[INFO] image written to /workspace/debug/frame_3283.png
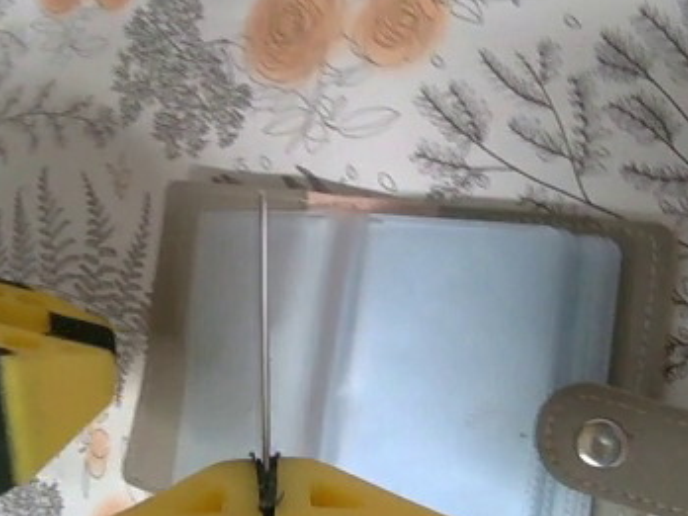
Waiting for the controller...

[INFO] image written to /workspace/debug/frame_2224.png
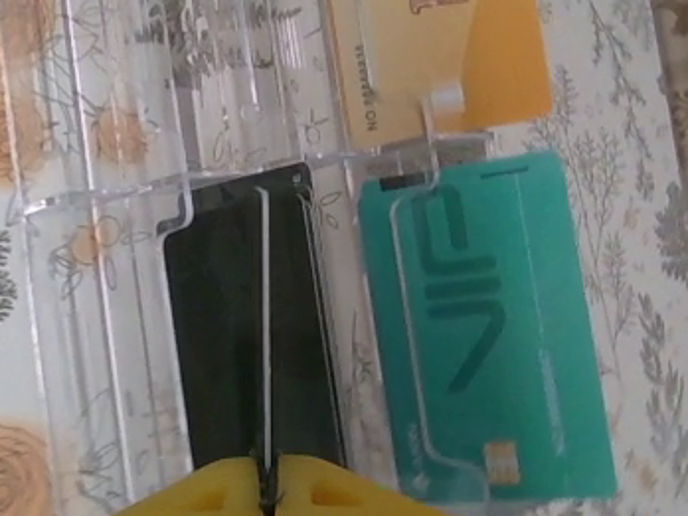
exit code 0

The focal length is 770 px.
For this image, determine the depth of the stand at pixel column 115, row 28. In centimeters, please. Depth: 25.0 centimetres.
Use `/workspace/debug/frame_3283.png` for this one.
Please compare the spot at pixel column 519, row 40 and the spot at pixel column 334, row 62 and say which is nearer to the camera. I'd say the spot at pixel column 519, row 40.
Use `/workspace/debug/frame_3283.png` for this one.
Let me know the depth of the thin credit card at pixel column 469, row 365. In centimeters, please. Somewhere near 19.5 centimetres.
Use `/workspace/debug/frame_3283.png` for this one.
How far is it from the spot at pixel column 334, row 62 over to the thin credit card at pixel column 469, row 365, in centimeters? The distance is about 10.4 centimetres.
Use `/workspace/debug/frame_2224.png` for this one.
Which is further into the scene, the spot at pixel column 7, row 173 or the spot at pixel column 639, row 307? The spot at pixel column 639, row 307, by depth.
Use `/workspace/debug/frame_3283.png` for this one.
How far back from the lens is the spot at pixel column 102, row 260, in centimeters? 29.4 centimetres or so.
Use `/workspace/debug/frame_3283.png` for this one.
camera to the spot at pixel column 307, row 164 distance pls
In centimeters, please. Its depth is about 24.2 centimetres.
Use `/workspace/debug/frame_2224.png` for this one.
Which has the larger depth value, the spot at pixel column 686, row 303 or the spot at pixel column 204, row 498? The spot at pixel column 686, row 303 lies farther out.
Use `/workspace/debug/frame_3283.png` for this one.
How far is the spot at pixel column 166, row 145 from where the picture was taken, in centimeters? Close to 28.0 centimetres.
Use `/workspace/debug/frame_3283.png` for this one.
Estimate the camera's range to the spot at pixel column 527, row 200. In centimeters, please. The depth is 20.0 centimetres.
